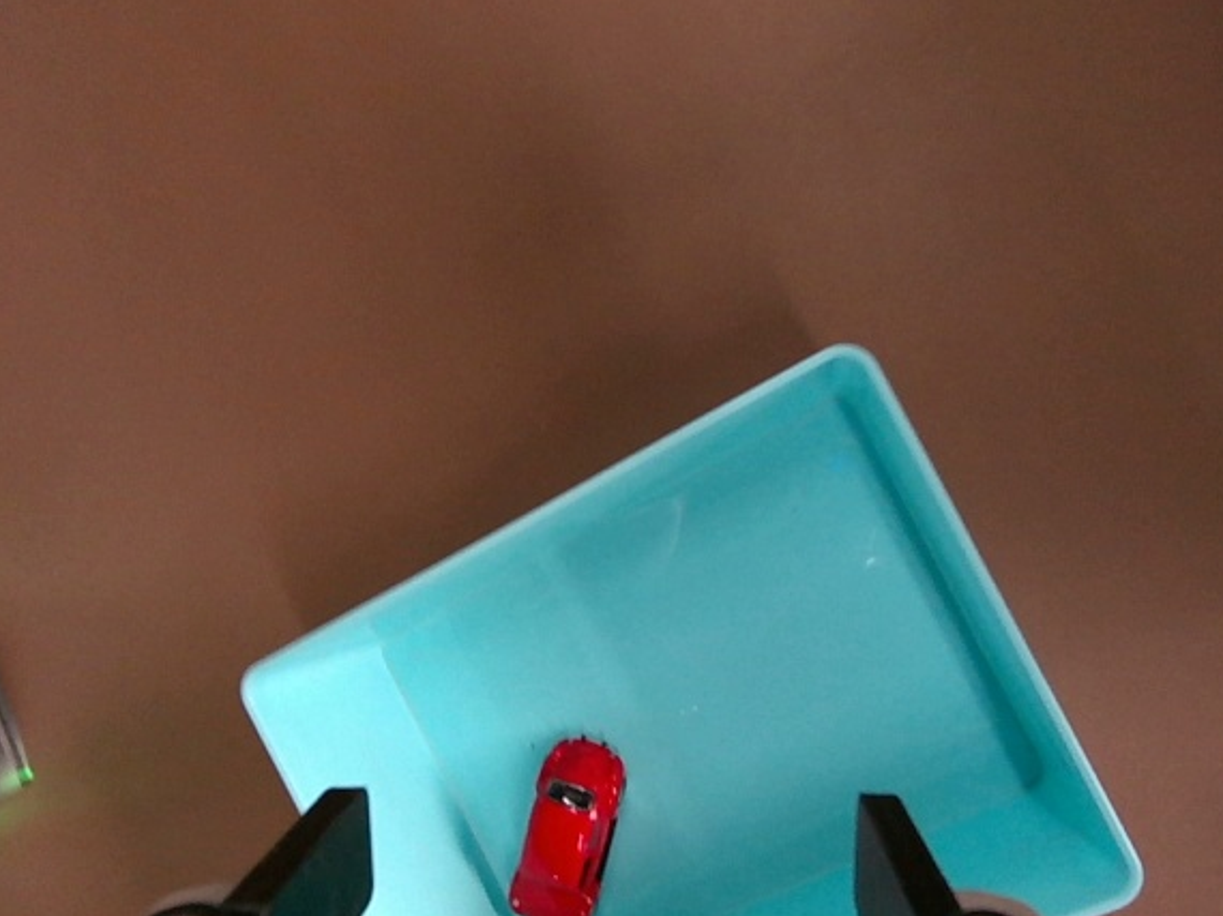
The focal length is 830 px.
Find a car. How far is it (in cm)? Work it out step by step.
Location: (556, 882)
Edge pixels: (528, 823), (609, 844)
Size in pixels = sqrt((609 - 528)^2 + (844 - 823)^2) = 84 px
Actual size ≈ 4.4 cm
Depth = focal length * actual size / size in pixels = 830 * 4.4 / 84 = 43.5 cm
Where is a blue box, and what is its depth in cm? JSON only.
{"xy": [762, 608], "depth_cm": 43.8}
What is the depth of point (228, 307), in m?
0.492
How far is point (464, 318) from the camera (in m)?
0.468
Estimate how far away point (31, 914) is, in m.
0.562
